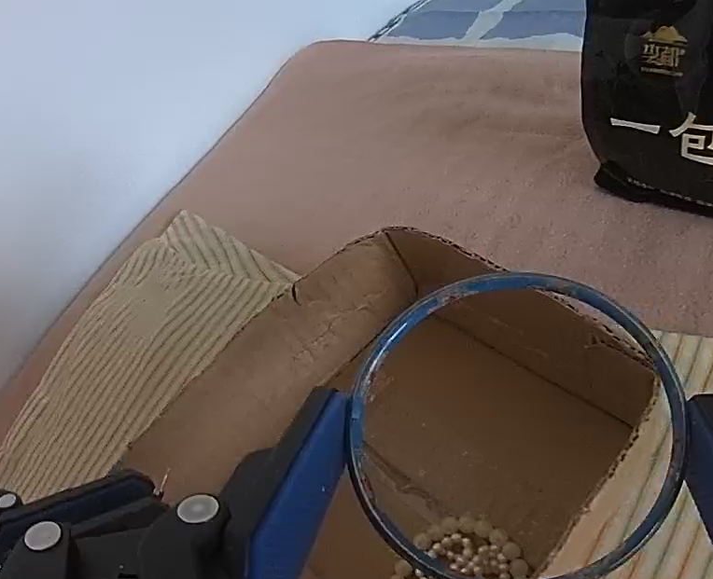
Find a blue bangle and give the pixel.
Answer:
[356, 409]

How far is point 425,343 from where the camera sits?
0.986 feet

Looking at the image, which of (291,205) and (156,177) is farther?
(156,177)

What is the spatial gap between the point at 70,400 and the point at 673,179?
0.44 metres

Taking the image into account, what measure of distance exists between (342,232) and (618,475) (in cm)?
26.9

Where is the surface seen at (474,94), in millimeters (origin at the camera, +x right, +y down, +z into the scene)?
(95, -163, 454)

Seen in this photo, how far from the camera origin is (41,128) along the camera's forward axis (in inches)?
17.37

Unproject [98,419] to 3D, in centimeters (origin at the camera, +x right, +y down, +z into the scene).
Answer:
(-18.7, 9.1, 37.2)

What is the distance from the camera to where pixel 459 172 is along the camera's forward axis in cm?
39.7

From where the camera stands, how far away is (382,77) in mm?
524

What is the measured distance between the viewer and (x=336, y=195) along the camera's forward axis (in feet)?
1.41

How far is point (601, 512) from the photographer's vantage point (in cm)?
17.4

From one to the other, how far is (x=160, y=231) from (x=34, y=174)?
0.437 ft

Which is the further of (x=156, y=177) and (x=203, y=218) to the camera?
(x=156, y=177)

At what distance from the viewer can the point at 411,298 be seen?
32.2 cm

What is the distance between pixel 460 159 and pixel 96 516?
0.34m

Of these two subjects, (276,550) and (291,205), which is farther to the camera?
(291,205)

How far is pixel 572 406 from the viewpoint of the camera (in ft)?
0.80
